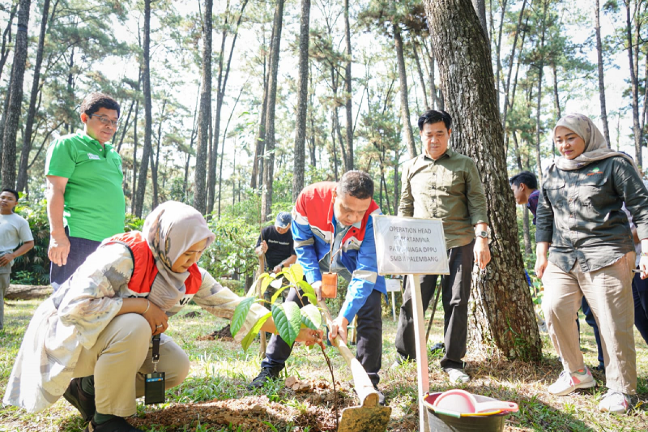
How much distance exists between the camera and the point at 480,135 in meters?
3.33

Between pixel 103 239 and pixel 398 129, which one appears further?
pixel 398 129

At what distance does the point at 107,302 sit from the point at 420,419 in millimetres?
1461

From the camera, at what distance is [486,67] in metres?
3.44

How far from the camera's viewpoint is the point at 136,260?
1.78 m

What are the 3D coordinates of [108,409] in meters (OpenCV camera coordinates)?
(-0.92, 0.82, 1.70)

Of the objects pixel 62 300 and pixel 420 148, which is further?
pixel 420 148

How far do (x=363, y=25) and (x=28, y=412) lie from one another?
555 inches

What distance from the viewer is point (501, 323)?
3.06m

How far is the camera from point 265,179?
1066 cm

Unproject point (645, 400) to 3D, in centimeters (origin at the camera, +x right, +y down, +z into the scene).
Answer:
(197, 113, 245)

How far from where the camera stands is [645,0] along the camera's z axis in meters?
15.7

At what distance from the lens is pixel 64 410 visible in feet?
7.16

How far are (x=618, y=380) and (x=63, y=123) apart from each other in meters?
26.9

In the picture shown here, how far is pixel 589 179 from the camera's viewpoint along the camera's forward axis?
258 cm

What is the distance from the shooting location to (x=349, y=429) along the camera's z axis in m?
1.61

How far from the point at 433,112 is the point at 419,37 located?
1473 cm

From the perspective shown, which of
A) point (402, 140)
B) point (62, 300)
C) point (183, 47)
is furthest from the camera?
point (402, 140)

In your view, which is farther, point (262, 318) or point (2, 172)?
point (2, 172)

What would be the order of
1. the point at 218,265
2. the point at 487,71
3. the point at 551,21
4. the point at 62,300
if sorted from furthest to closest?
1. the point at 551,21
2. the point at 218,265
3. the point at 487,71
4. the point at 62,300

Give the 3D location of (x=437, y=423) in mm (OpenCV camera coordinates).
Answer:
(452, 827, 1594)

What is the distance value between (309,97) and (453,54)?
24.1m

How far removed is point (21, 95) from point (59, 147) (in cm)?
845
